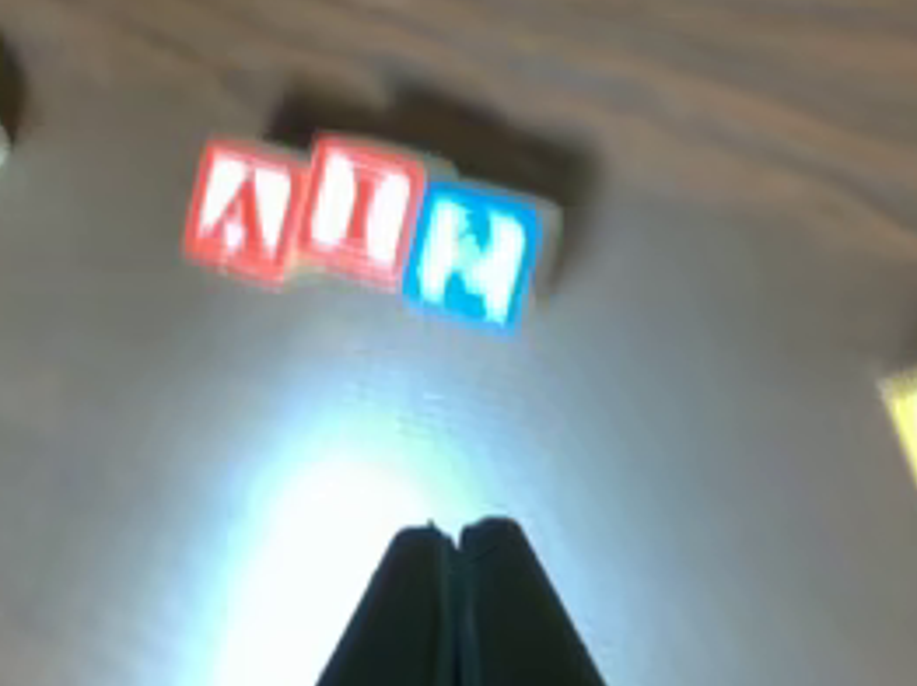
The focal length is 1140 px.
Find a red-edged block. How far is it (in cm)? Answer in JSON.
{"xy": [246, 201], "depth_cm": 29.4}
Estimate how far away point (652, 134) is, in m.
0.293
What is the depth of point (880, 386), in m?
0.279
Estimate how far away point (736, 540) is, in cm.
29.1
